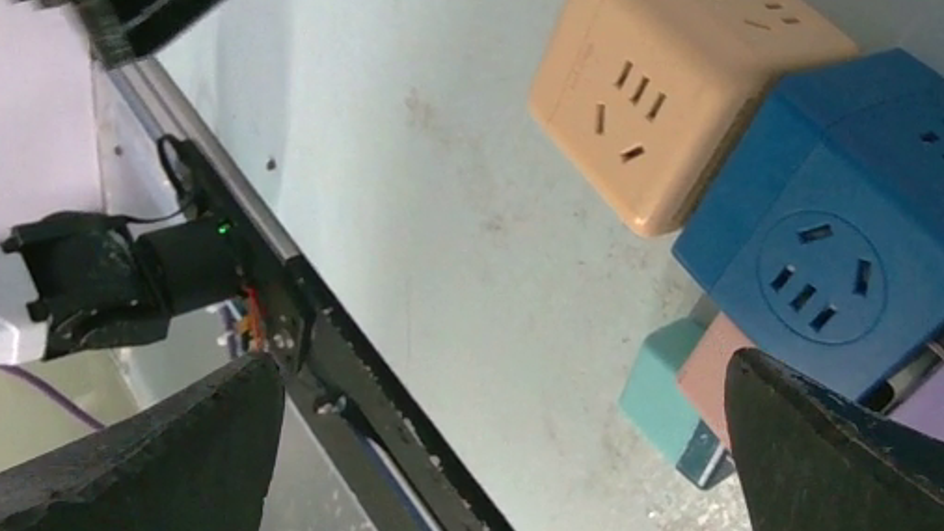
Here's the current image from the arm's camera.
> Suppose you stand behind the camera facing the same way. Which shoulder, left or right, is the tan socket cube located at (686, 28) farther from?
left
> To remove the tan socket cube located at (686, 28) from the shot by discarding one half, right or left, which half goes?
right
